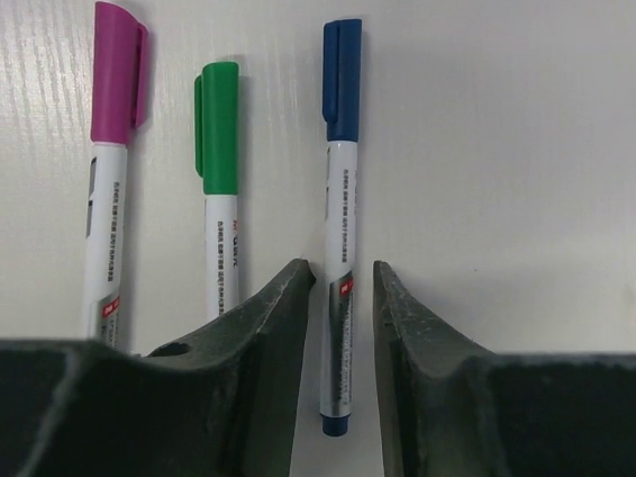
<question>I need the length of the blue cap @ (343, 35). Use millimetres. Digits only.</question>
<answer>38</answer>
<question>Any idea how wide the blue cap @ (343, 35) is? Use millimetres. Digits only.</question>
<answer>12</answer>
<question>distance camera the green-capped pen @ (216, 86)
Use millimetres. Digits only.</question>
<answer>136</answer>
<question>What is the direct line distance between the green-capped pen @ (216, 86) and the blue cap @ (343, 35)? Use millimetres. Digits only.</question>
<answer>44</answer>
